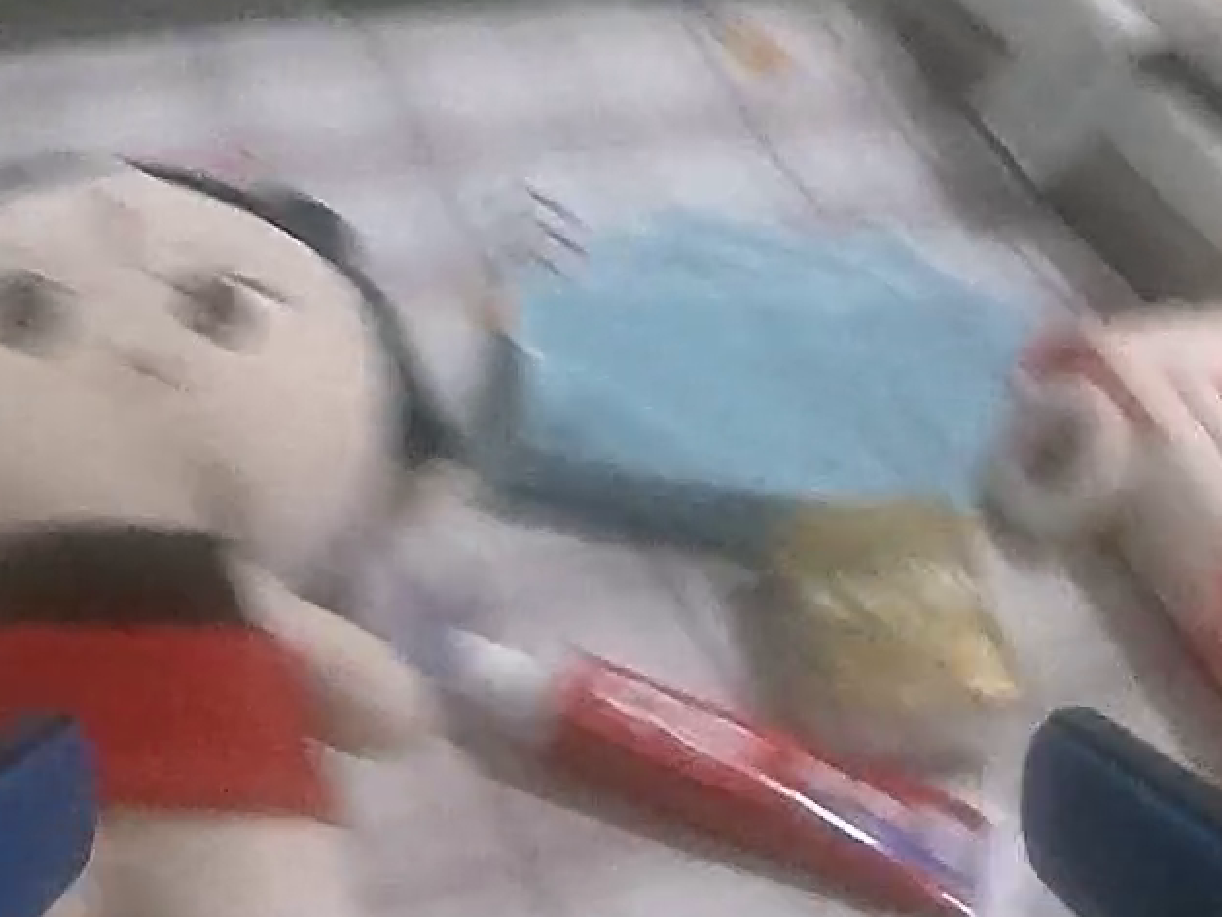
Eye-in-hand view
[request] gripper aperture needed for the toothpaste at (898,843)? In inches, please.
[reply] 1.2 inches.
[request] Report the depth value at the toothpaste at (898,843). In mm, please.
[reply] 341 millimetres.
